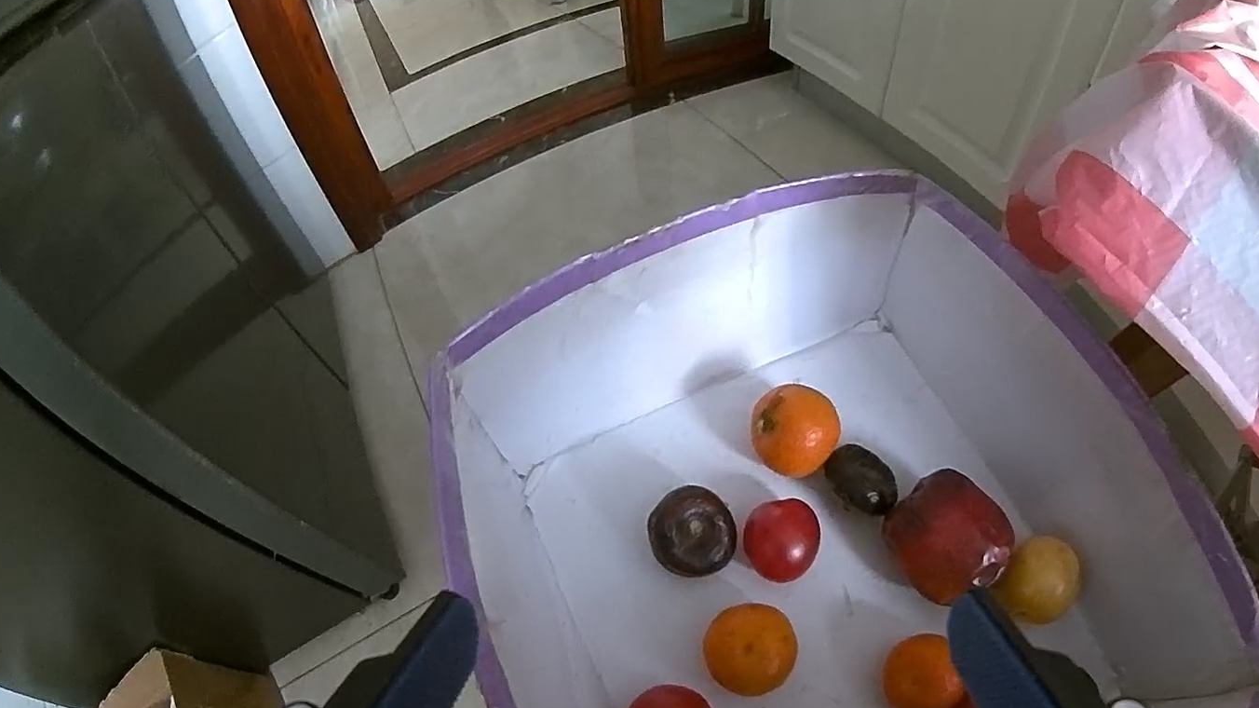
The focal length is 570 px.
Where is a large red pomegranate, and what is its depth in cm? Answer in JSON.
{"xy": [946, 534], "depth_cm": 23.4}
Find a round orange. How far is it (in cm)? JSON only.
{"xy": [794, 429], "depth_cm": 26.7}
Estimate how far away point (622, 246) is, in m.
0.221
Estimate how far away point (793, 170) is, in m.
1.089
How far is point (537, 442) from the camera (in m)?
0.280
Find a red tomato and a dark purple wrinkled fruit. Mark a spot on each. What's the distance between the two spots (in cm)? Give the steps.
Red tomato: pixel (780, 538), depth ≈ 25.5 cm
Dark purple wrinkled fruit: pixel (692, 529), depth ≈ 25.4 cm
Gap in the image plane ≈ 4.0 cm
Depth gap = 25.5 − 25.4 = 0.1 cm
Distance = √(gap in the image plane² + depth gap²) = √(4.0² + 0.1²) = 4.0 cm
